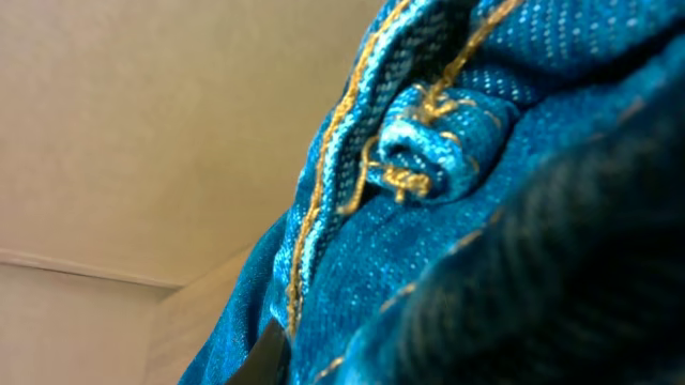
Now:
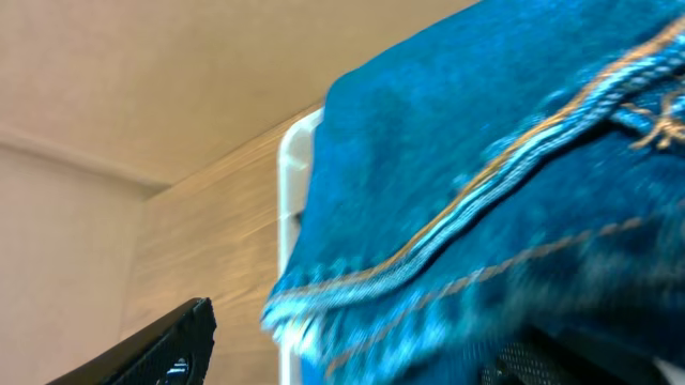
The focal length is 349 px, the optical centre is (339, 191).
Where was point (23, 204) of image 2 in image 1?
[43, 322]
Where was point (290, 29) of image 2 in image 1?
[280, 153]
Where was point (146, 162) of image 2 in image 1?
[158, 268]
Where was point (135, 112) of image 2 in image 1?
[148, 230]
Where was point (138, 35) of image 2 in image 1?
[150, 172]
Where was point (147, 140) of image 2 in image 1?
[159, 251]
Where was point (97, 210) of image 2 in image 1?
[113, 317]
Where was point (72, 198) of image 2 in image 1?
[89, 309]
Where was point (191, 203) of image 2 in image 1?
[201, 305]
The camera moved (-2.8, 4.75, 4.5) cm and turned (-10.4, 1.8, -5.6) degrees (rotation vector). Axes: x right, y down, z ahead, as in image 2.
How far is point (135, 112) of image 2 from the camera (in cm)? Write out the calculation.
In image 1: (148, 230)
Lens distortion: small
Without the rotation = (148, 230) rotated by (10.4, -1.8, 5.6) degrees = (133, 147)
Shift in y = 147 - 112 = 35 px
Pixels from centre = 147 - 191 = -44 px
Depth = (focal length * move down - pixels from centre * move ahead) / shift = (349 * 4.75 - (-44) * 4.5) / 35 = (1657.75 - (-198)) / 35 = 1855.75 / 35 = 53.0 cm
